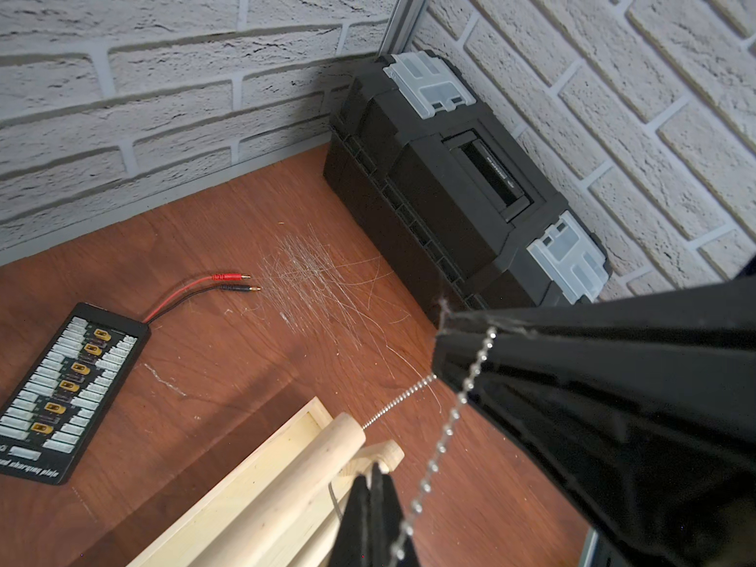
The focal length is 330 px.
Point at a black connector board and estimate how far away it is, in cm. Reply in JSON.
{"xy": [33, 441], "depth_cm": 27.8}
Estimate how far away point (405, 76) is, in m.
0.420
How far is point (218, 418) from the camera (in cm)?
35.0
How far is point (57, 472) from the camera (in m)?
0.274
